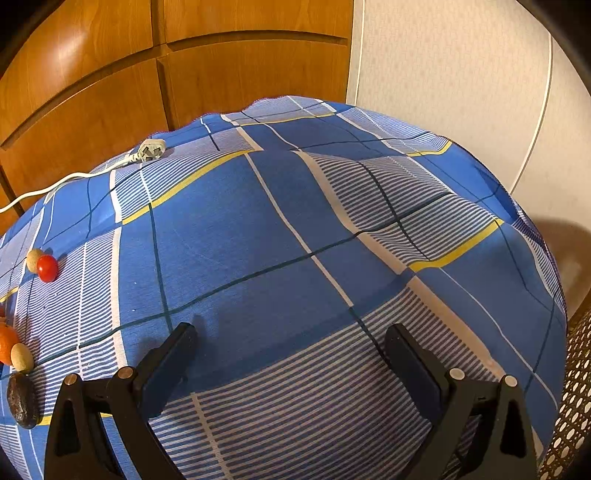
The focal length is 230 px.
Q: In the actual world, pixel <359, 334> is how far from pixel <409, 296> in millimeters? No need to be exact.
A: It's about 36 mm.
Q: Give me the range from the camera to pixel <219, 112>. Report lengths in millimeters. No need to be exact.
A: Close to 330 mm.
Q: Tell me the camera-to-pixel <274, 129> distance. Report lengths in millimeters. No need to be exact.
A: Close to 268 mm.
